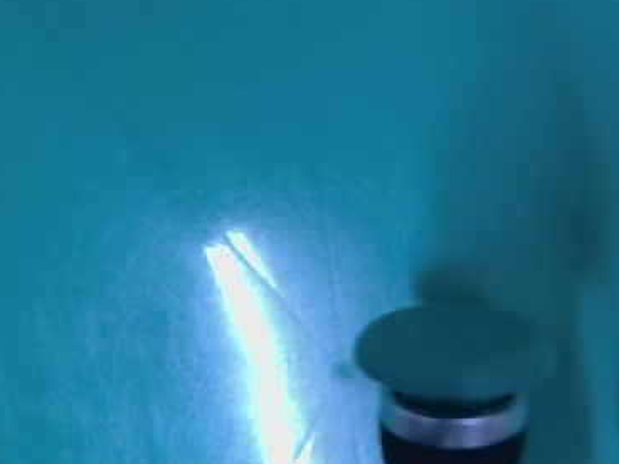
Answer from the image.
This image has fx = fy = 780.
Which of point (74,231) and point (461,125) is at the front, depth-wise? point (461,125)
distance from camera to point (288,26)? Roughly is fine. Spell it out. seventeen centimetres
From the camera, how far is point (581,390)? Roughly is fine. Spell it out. seventeen centimetres
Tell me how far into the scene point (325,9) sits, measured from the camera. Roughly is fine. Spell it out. sixteen centimetres
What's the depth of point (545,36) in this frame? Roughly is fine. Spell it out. fifteen centimetres
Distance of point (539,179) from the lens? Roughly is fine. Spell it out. sixteen centimetres
